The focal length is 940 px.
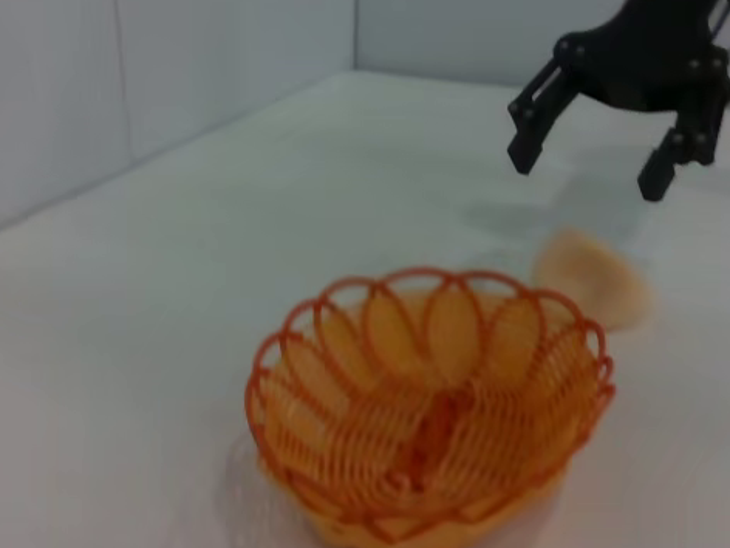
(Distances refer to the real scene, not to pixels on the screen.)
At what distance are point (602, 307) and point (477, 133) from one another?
0.327m

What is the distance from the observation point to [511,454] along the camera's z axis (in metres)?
0.380

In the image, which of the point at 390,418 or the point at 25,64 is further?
the point at 25,64

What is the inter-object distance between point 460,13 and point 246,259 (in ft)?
1.568

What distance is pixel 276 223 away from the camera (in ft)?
2.017

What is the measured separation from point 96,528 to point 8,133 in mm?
318

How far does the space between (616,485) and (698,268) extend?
23.2 centimetres

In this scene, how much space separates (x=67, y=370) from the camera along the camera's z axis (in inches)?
17.48

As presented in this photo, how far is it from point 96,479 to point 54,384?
7.7 cm

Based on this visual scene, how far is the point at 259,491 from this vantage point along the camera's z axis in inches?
14.56

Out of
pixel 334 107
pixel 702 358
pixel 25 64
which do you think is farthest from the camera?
pixel 334 107

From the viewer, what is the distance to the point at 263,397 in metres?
0.357

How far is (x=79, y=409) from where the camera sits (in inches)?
16.34

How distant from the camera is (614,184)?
2.298ft

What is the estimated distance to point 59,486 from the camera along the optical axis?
367 millimetres

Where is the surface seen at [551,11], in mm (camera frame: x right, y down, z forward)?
(175, -248, 907)

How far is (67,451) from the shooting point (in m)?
0.388

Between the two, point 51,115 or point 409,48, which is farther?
point 409,48

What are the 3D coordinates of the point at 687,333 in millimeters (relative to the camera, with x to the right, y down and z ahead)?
(167, 31, 501)

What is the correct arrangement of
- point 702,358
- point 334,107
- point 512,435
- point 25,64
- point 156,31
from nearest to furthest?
point 512,435
point 702,358
point 25,64
point 156,31
point 334,107

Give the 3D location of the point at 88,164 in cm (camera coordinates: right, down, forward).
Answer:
(-19.3, -7.6, 65.2)

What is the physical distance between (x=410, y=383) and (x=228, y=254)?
0.619ft
